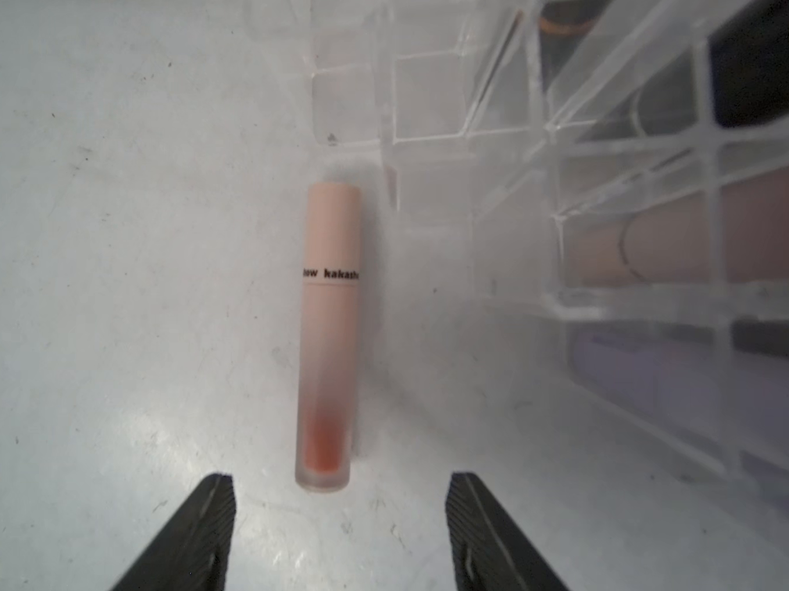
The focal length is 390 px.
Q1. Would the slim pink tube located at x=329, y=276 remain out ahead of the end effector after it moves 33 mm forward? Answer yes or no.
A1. yes

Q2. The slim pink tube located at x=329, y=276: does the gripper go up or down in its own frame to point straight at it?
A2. up

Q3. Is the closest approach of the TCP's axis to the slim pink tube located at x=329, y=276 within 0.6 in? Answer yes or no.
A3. no

